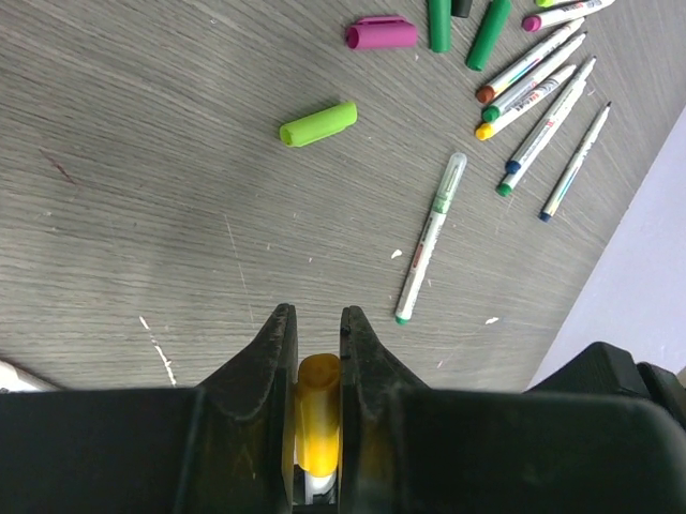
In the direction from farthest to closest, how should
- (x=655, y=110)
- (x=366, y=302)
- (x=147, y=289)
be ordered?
(x=655, y=110)
(x=366, y=302)
(x=147, y=289)

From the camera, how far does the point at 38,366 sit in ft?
0.614

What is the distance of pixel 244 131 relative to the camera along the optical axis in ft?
0.687

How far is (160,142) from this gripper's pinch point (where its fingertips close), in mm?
99

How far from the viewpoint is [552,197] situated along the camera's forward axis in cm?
47.8

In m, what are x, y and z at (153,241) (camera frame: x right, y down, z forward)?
(-0.084, -0.007, 0.201)

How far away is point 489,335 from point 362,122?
1.164 feet

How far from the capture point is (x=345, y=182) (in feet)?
0.880

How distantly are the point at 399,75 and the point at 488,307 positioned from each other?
1.000 feet

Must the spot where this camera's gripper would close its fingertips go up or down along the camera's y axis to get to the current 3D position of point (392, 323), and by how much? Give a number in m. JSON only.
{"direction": "down", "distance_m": 0.035}

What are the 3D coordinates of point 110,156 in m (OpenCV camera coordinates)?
(-0.090, -0.039, 0.174)

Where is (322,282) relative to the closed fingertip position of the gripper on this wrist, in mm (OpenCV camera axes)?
(-4, -3, 143)

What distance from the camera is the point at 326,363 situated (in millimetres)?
133

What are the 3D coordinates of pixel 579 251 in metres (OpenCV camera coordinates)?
(0.315, -0.008, 0.631)

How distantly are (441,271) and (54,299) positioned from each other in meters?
0.288

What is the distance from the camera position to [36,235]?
0.167 m

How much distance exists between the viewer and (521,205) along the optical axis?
44.4 cm

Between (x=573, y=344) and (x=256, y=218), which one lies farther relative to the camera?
(x=573, y=344)

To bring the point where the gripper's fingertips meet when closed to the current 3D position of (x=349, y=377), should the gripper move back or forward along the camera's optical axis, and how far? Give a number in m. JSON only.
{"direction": "back", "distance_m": 0.061}

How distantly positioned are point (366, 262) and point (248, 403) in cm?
24.5

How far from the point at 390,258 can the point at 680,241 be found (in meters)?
0.557

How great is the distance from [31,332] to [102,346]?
0.102 ft

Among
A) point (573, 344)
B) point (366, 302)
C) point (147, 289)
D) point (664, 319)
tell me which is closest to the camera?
point (147, 289)

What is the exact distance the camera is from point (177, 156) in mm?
192

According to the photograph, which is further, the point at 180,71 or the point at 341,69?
the point at 341,69

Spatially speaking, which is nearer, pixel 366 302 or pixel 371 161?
pixel 371 161

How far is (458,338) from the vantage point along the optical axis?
1.562 feet
